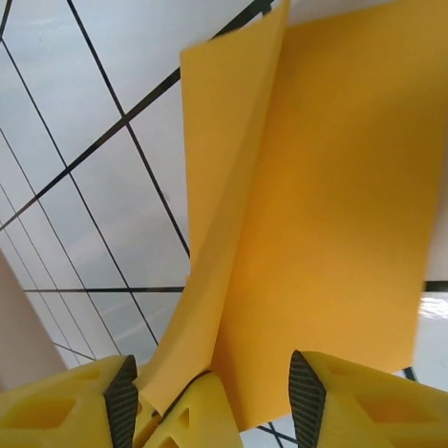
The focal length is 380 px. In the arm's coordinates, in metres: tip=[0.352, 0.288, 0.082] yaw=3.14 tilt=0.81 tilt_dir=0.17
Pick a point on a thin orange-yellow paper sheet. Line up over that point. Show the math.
Thin orange-yellow paper sheet: pixel (316, 119)
Going straight down, the gripper lands at: (347, 256)
Error right in the image ≈ -0.019 m
Error up in the image ≈ 0.043 m
Image right, in the arm's axes = (cos(yaw), sin(yaw)) = (cos(3.14), sin(3.14)) = (-1.000, 0.002)
Image up, in the arm's axes = (-sin(yaw), cos(yaw)) = (-0.002, -1.000)
Move = error right * image right + error up * image up = -0.019 * (-1.000, 0.002) + 0.043 * (-0.002, -1.000) = (0.019, -0.043) m
Target = tip + move = (0.352, 0.288) + (0.019, -0.043) = (0.371, 0.245) m
Distance to move = sqrt(0.019^2 + (-0.043)^2) = 0.047 m
Lined up before moving (within 0.02 m)? 0.047 >= 0.02, so no
